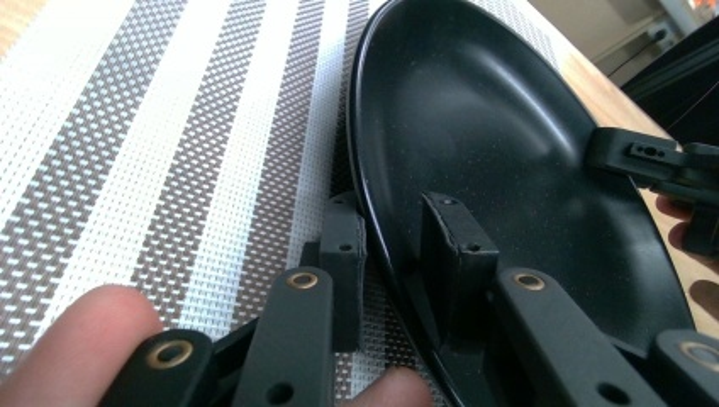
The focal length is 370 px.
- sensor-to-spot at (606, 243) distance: 19.9 cm
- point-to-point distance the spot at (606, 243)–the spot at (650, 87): 139.9 cm
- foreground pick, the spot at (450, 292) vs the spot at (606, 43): The spot at (450, 292)
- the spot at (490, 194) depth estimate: 16.9 cm
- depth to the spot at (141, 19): 10.0 cm
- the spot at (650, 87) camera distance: 123.2 cm
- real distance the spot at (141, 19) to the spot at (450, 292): 10.7 cm
